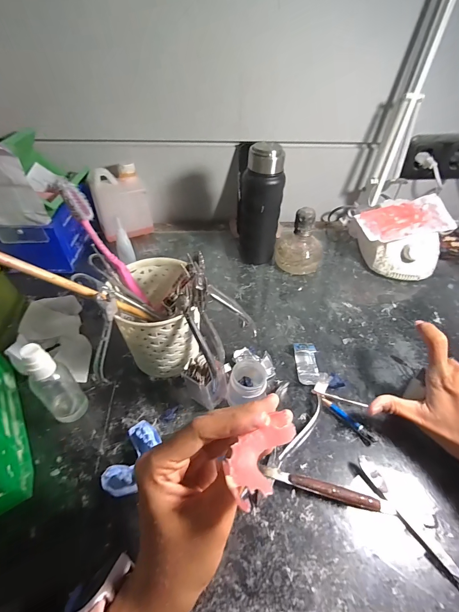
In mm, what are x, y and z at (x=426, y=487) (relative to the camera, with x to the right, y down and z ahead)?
(188, 173, 282)

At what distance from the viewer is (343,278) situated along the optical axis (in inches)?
19.89

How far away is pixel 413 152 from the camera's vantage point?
563 mm

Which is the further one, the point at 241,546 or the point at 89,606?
the point at 241,546

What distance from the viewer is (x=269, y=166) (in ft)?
1.36

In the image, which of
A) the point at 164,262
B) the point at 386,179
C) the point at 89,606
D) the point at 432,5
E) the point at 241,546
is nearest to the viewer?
the point at 89,606

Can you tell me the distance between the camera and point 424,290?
1.596ft

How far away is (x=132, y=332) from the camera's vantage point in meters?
0.30

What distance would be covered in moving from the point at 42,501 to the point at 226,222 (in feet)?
1.71

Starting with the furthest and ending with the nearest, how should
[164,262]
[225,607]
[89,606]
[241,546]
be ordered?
[164,262] → [241,546] → [225,607] → [89,606]

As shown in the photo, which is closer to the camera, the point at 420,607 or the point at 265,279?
the point at 420,607

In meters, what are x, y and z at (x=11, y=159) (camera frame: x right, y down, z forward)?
(-0.257, -0.173, 0.351)

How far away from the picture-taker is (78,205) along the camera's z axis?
0.28 m

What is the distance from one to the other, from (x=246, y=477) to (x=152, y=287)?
259 millimetres

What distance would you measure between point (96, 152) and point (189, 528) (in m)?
0.60

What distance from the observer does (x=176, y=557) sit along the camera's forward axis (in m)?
0.16

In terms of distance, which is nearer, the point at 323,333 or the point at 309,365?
the point at 309,365

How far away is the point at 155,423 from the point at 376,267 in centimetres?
42.1

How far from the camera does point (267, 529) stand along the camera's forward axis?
259 millimetres

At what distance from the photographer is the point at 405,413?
0.971ft

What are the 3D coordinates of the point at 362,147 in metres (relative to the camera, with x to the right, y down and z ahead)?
(0.251, -0.299, 0.561)

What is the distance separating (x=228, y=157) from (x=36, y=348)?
1.517 feet

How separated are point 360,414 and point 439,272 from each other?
35.0cm
